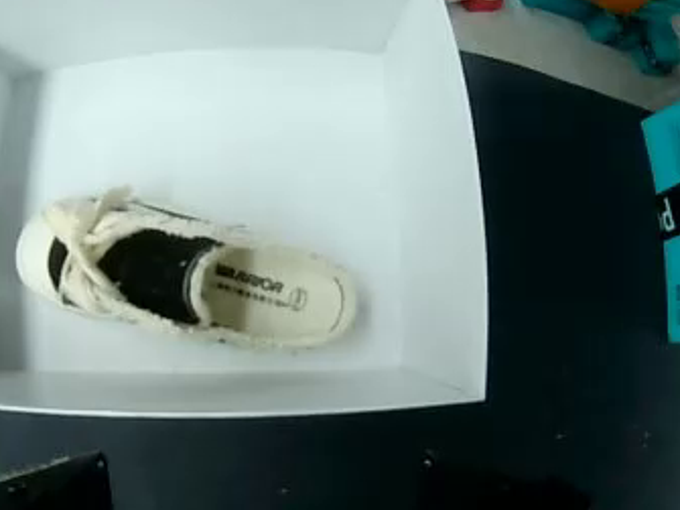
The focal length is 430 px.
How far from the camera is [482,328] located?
22.1cm

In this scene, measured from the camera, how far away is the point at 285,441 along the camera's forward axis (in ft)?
1.066

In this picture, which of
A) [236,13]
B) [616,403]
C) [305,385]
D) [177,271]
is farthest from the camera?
[616,403]

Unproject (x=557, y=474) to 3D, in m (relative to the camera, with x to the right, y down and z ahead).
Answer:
(0.244, 0.218, 0.373)

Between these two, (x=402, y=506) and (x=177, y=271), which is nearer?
(x=177, y=271)

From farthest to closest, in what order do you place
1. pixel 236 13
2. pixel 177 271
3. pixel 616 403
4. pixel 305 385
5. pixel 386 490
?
pixel 616 403
pixel 386 490
pixel 236 13
pixel 305 385
pixel 177 271

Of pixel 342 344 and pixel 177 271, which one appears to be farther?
pixel 342 344

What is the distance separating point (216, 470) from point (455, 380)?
0.685ft

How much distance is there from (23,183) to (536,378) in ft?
1.696

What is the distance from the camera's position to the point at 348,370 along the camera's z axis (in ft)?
1.116

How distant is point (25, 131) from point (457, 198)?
374 mm

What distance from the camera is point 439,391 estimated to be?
23.8 cm

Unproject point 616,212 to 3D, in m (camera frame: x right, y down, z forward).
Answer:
(0.326, -0.060, 0.426)

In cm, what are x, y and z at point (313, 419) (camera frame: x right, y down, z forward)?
(-1.9, 13.3, 33.2)

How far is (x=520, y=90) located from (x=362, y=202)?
0.236 meters

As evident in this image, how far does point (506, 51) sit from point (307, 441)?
1.491 metres

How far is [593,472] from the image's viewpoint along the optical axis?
0.384 meters

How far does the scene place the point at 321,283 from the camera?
314 millimetres

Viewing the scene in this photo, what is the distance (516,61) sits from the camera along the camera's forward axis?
1.343 metres

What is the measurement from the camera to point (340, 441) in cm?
33.4

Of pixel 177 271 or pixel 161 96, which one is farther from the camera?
pixel 161 96

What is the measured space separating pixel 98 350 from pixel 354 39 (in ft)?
1.158

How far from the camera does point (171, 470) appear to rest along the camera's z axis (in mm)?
303
